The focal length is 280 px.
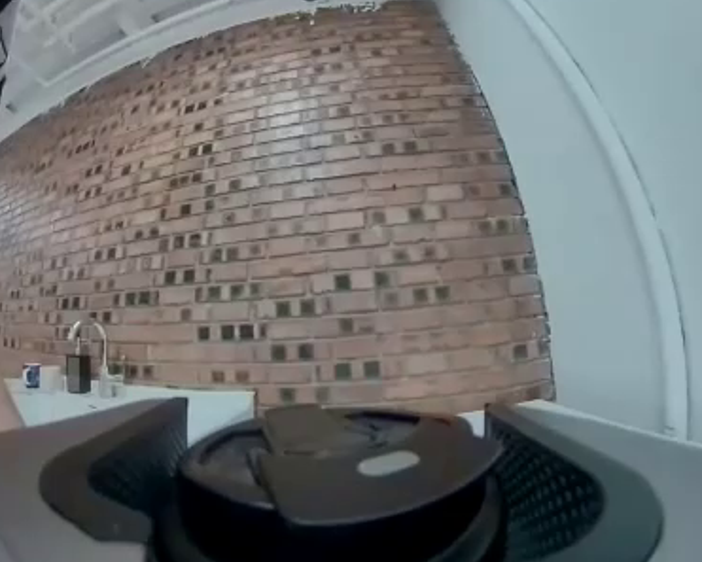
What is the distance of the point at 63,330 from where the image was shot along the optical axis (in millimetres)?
813

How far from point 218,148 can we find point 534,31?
1.02 meters

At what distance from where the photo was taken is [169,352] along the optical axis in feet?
2.54

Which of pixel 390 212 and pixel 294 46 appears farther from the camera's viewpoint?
pixel 294 46

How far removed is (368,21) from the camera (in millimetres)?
993

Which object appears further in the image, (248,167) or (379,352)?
(248,167)

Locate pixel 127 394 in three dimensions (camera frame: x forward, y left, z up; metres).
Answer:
(0.713, 0.683, -0.363)

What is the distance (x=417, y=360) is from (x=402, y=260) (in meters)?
0.27

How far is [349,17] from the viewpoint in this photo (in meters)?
1.01

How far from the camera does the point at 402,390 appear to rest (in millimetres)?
722

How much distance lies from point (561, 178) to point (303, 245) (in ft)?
2.29

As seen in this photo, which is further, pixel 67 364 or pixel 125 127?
pixel 125 127

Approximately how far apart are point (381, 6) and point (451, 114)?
753 millimetres

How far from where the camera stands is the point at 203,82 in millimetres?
981

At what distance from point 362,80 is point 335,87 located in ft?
0.34

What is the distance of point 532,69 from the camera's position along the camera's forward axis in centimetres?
57.8

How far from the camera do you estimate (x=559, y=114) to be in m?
0.54

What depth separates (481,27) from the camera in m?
0.73

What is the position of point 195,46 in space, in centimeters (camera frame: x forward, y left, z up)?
(105.1, 75.8, 117.1)

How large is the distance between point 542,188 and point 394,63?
28.26 inches

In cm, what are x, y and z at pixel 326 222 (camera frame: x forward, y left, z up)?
(81.7, 7.0, 17.1)
